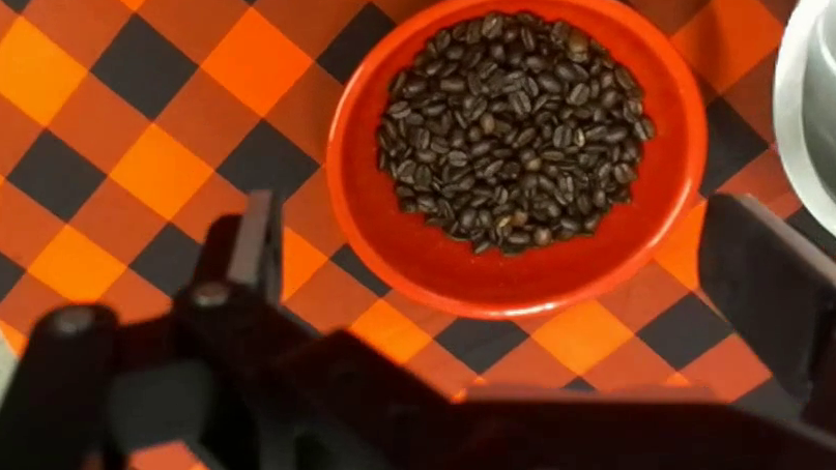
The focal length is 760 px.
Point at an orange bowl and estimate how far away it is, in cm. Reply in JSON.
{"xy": [470, 285], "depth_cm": 36.8}
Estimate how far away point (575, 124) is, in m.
0.346
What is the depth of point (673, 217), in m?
0.334
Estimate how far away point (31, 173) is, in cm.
40.1
